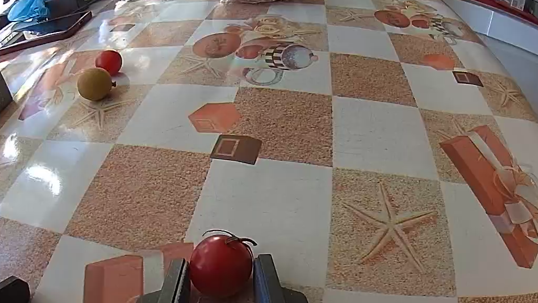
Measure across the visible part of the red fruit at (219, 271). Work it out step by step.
Real span ≈ 2.4 cm
Edges: (213, 297), (229, 233)
Span in the image = √((229 - 213)² + (297 - 233)²) = 66 px
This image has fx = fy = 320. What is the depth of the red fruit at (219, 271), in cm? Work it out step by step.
Distance from the camera = focal length · real span / span in the image = 320 · 2.4 / 66 = 11.6 cm
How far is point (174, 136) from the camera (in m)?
0.189
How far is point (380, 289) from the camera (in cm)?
11.6
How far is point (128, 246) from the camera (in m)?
0.143
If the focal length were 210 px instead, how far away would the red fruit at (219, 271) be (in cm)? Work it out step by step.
Distance from the camera = focal length · real span / span in the image = 210 · 2.4 / 66 = 7.6 cm
